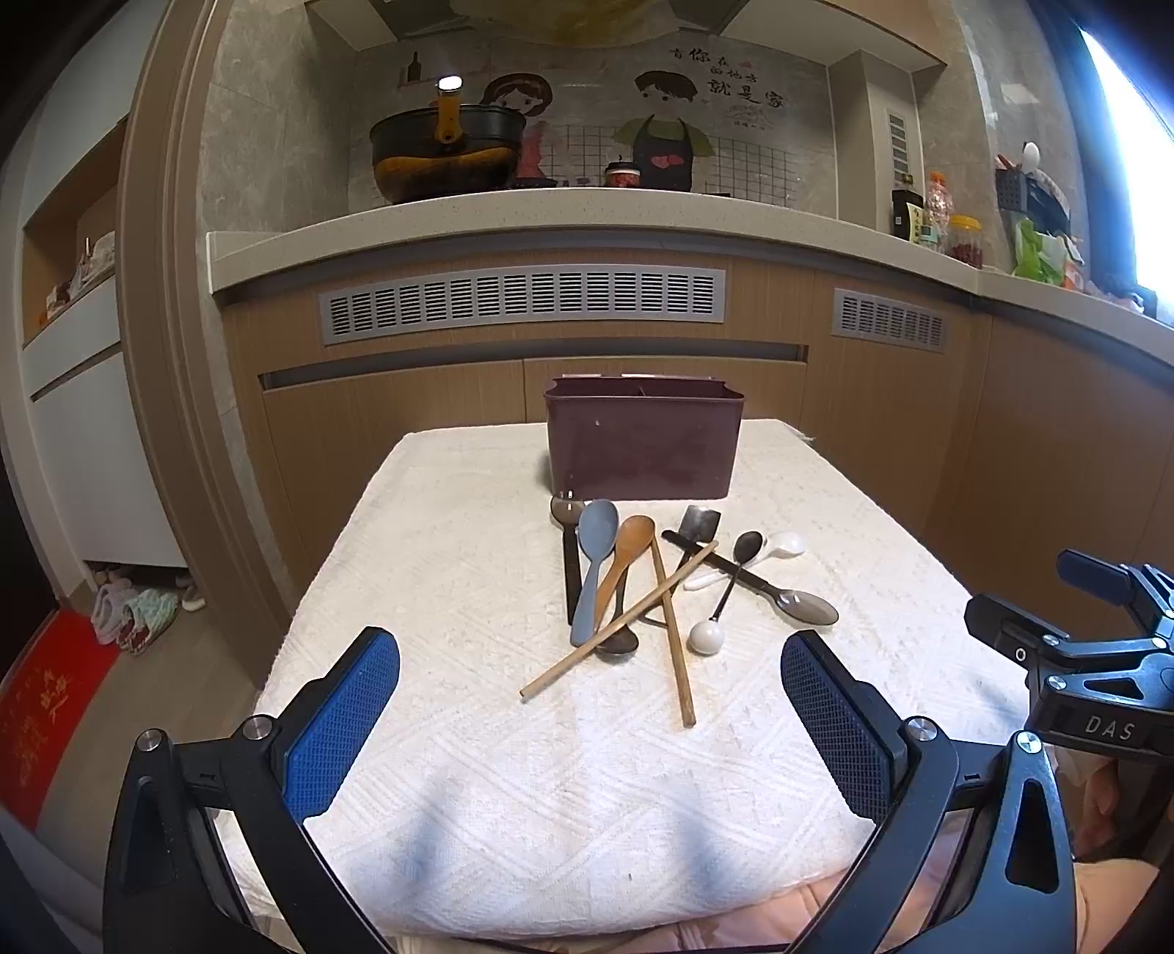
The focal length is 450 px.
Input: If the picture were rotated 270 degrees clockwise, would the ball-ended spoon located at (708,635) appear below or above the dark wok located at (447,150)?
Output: above
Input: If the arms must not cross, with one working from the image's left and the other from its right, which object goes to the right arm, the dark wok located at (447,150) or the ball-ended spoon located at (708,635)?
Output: the ball-ended spoon
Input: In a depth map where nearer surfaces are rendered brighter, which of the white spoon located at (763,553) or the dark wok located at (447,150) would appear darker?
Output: the dark wok
